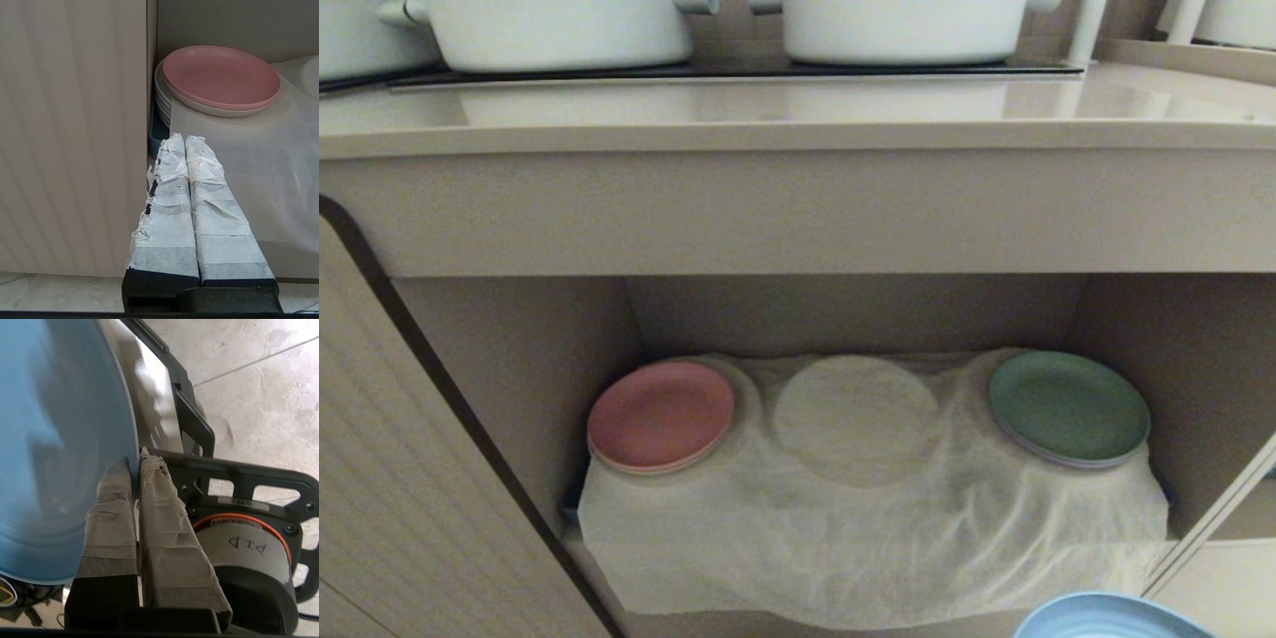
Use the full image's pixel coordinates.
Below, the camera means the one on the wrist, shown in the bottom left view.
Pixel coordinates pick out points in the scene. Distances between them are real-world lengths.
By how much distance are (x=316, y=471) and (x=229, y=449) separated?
7.50 inches

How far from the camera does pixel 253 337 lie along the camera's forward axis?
597 mm

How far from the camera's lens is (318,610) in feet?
2.951

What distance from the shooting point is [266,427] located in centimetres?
67.5

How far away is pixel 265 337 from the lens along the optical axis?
59.3cm

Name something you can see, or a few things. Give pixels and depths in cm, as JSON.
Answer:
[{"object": "tiled floor", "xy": [291, 390], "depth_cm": 62.8}]

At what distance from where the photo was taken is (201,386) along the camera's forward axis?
26.07 inches

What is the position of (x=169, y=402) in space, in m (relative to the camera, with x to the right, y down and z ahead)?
(0.013, -0.117, 0.448)

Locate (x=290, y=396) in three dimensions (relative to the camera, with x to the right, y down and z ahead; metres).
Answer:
(0.263, -0.169, 0.635)

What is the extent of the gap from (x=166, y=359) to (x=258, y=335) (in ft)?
0.900

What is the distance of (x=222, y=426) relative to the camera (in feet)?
2.281

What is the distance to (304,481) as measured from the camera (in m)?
0.258

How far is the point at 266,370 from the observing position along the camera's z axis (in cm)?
62.0
